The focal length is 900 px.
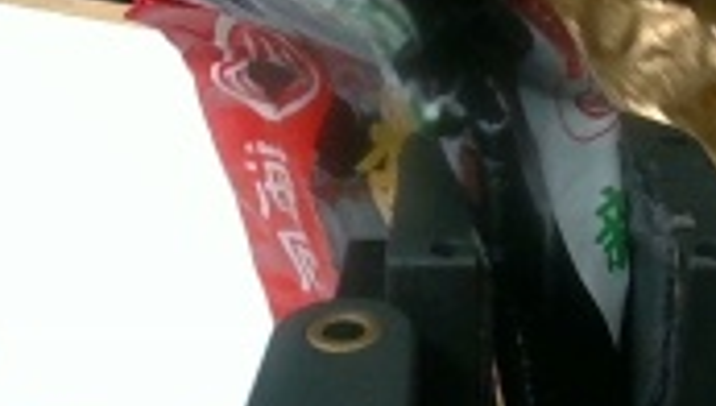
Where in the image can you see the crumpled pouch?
[291, 101]

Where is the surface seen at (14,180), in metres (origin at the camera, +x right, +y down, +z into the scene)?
(-0.173, -0.012, 0.477)

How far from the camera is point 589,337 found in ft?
0.300

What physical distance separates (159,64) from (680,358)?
19.44 inches

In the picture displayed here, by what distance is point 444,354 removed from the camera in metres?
0.078

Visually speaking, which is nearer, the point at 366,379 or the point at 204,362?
the point at 366,379

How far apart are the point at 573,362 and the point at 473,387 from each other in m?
0.017

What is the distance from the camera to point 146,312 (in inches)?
14.84

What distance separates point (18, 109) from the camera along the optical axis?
21.09 inches

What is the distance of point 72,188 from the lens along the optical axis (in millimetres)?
461

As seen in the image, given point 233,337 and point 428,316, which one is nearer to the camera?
point 428,316

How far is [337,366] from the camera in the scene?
69mm

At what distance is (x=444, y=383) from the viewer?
0.079m

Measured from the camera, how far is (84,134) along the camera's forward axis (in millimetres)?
498

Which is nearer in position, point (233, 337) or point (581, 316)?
point (581, 316)

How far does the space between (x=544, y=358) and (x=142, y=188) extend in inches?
14.83

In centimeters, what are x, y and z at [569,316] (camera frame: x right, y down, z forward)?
(2.2, 1.2, 9.0)
